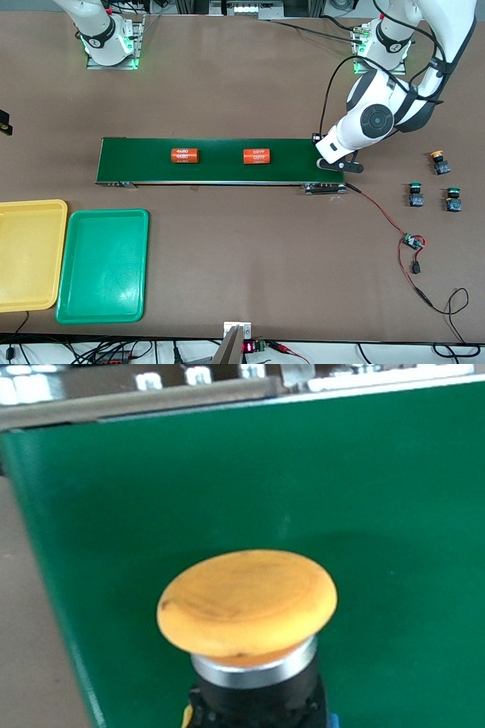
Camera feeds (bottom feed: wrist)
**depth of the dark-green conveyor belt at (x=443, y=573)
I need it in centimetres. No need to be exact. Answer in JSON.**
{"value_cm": 16}

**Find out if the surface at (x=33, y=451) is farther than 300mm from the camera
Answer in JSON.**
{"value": false}

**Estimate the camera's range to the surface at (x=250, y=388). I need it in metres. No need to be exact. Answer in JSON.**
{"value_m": 0.15}

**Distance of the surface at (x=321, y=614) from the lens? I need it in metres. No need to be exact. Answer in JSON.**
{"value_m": 0.11}

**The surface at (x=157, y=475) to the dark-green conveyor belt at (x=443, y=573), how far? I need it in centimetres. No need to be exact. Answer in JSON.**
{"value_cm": 9}

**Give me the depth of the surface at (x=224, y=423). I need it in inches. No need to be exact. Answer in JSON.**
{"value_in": 6}

